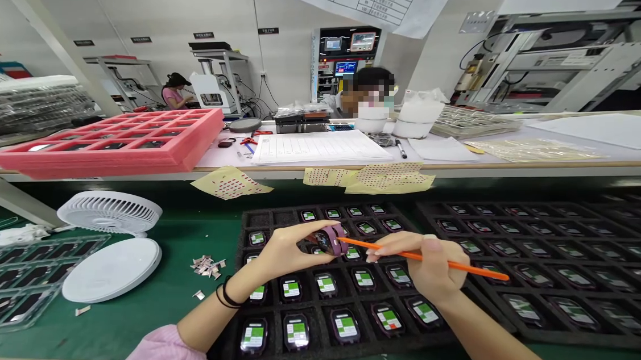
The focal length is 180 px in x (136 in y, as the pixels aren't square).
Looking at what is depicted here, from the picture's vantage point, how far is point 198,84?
5.882 ft

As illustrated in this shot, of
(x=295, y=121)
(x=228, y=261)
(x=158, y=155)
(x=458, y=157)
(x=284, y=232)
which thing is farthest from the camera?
(x=295, y=121)

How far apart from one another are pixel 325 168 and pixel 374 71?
82.2 centimetres

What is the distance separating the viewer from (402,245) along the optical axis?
0.196 metres

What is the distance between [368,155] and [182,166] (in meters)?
0.384

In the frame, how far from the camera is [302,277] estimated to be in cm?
35.8

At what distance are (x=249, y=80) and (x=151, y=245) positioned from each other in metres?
3.238

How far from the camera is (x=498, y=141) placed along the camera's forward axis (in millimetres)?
526

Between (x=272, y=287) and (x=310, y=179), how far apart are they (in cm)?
28.5

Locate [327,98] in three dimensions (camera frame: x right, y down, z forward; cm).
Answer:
(4.0, -64.0, 107.8)

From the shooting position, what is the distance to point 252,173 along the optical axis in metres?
0.381

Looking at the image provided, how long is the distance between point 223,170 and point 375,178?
1.088ft

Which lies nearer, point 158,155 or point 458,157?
point 158,155

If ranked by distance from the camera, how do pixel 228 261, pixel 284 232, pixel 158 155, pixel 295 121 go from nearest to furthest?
1. pixel 284 232
2. pixel 158 155
3. pixel 228 261
4. pixel 295 121

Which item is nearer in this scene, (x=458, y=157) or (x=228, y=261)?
(x=228, y=261)

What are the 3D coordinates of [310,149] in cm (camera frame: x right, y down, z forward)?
(-2.5, -9.8, 43.4)

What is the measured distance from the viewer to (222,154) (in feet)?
1.332

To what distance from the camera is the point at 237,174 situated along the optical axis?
1.239 ft

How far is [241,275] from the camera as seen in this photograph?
0.783ft

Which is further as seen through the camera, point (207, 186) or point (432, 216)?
point (432, 216)

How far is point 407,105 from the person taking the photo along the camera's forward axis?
0.505m

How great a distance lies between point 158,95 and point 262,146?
3.587 m

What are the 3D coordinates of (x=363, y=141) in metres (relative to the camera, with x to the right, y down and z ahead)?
(0.108, -0.132, 0.489)
